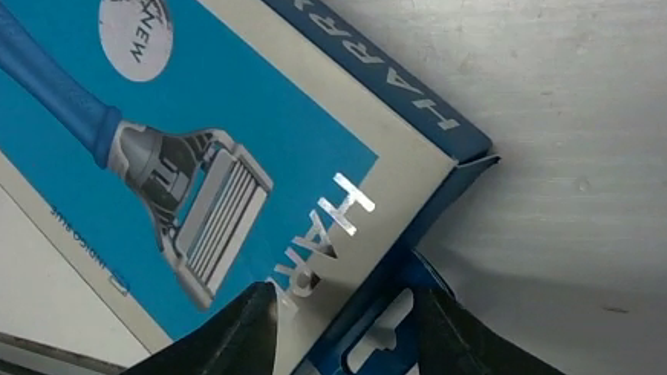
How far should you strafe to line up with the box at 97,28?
6.8 centimeters left
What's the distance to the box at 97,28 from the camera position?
17.0 centimeters
